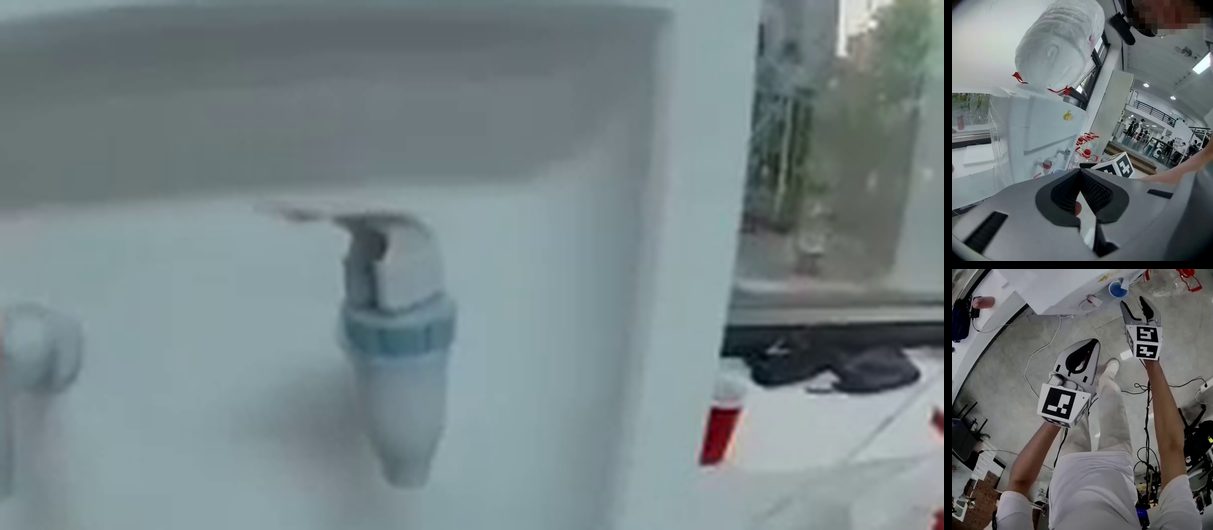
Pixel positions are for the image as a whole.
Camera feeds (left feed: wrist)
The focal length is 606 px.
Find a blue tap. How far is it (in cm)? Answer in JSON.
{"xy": [395, 338], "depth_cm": 12.3}
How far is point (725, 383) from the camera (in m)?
0.595
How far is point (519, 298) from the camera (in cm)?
16.6
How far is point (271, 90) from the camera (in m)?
0.143
